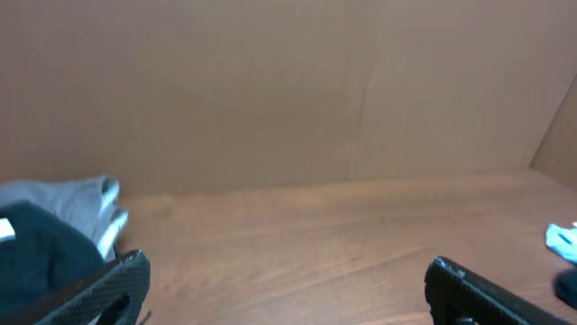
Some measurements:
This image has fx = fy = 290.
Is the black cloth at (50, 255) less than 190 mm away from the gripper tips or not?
no
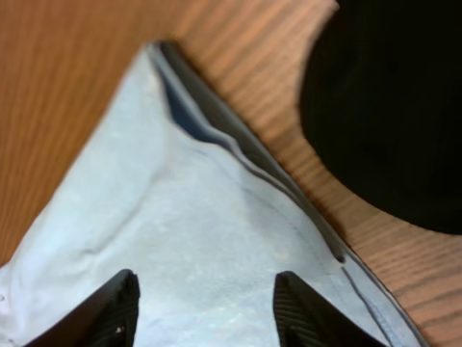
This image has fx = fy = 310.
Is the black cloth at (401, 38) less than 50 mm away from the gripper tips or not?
no
